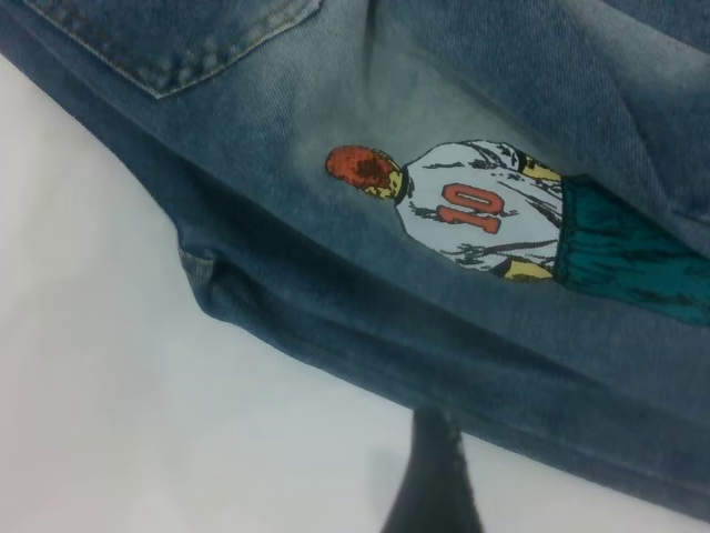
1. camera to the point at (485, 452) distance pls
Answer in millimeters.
around 245mm
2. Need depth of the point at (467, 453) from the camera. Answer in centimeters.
around 24.5cm
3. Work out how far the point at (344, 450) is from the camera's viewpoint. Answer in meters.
around 0.247m
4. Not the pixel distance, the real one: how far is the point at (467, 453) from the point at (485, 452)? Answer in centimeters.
around 0.6cm
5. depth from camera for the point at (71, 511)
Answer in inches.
around 10.2in
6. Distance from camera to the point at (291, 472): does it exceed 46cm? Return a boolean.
false
